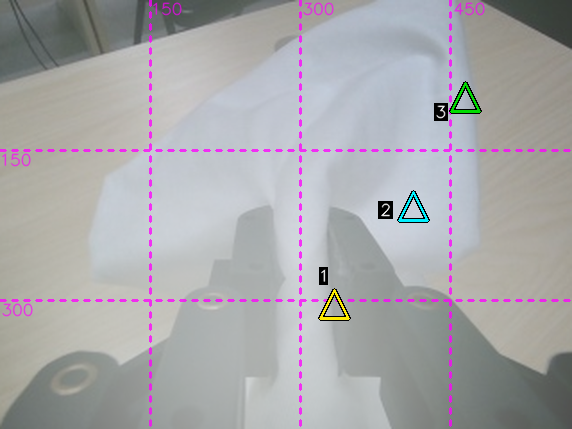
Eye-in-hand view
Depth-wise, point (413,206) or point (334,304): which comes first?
Point (334,304).
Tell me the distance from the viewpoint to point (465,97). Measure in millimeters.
132 mm.
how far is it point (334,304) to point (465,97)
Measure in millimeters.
88 mm.
